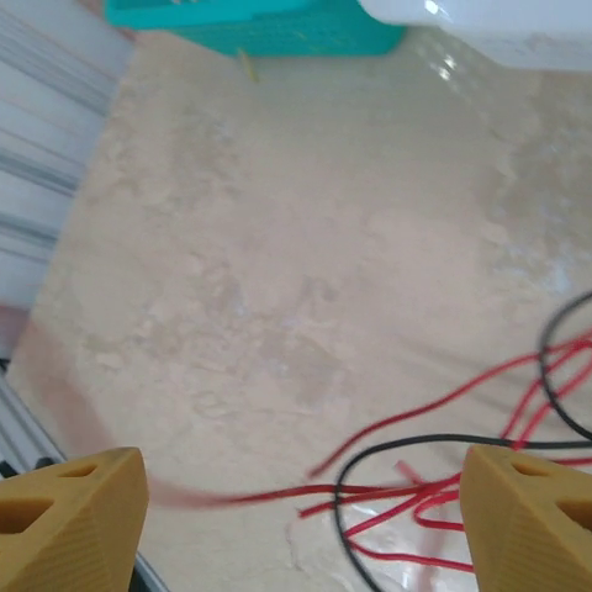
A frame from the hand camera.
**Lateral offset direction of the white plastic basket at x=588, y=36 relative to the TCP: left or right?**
From what I can see, right.

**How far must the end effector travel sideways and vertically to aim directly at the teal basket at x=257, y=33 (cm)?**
3.5 centimetres to the left and 8.3 centimetres up in the gripper frame.

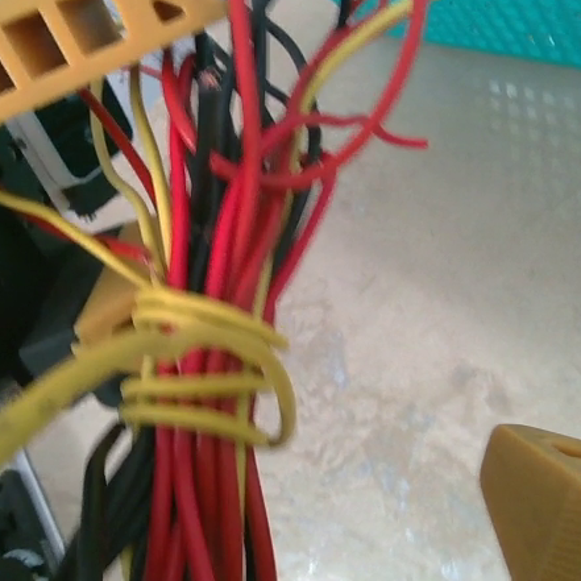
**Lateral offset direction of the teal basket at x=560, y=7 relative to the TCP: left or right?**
From what I can see, right.

